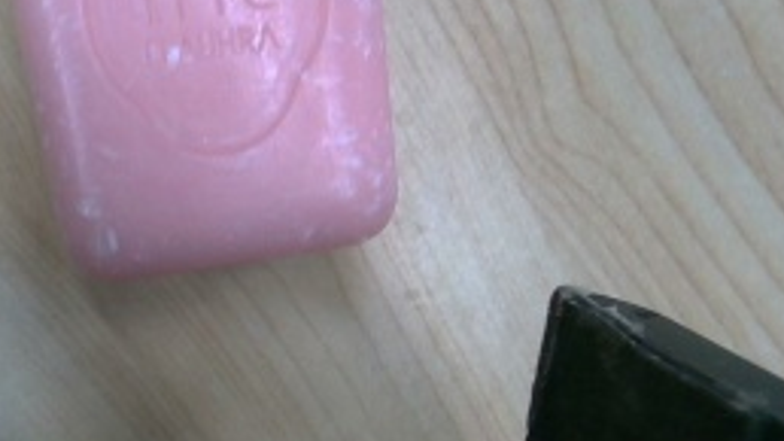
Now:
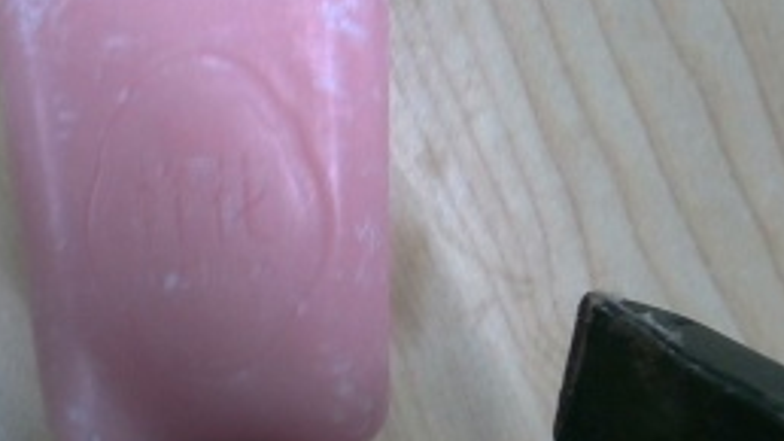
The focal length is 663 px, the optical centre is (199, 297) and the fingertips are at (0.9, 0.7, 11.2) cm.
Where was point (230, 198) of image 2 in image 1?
out of view
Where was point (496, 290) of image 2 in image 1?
[487, 105]
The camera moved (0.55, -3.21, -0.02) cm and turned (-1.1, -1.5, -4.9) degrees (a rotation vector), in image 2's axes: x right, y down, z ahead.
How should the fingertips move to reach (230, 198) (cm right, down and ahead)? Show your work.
In image 1: out of view, so can't triangulate
Depth: about 8.4 cm
Right of the camera = (x - centre x) * depth / focal length = (230 - 199) * 8.4 / 663 = 0.4 cm
Down from the camera = (y - centre y) * depth / focal length = (198 - 297) * 8.4 / 663 = -1.3 cm
Offset = (right, down, depth) - fingertips = (0.4, -1.3, 8.4) - (0.9, 0.7, 11.2) = (-0.5, -2.0, -2.8) cm
Between the fingers? no
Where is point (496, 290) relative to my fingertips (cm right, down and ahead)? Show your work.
In image 1: (487, 105)
Lens distortion: small
Without the rotation = (487, 105) rotated by (1.1, 1.5, 4.9) degrees = (526, 115)
Disparity in y = 115 - 290 = -175 px
Pixels from centre = 115 - 297 = -182 px
Depth = (focal length * move down - pixels from centre * move ahead) / disparity = (663 * (-3.21) - (-182) * (-0.02)) / (-175) = (-2128.23 - 3.64) / (-175) = -2131.87 / (-175) = 12.2 cm
Right of the camera = (x - centre x) * depth / focal length = (496 - 199) * 12.2 / 663 = 5.5 cm
Down from the camera = (y - centre y) * depth / focal length = (290 - 297) * 12.2 / 663 = -0.1 cm
Offset = (right, down, depth) - fingertips = (5.5, -0.1, 12.2) - (0.9, 0.7, 11.2) = (4.6, -0.8, 1.0) cm
Between the fingers? maybe
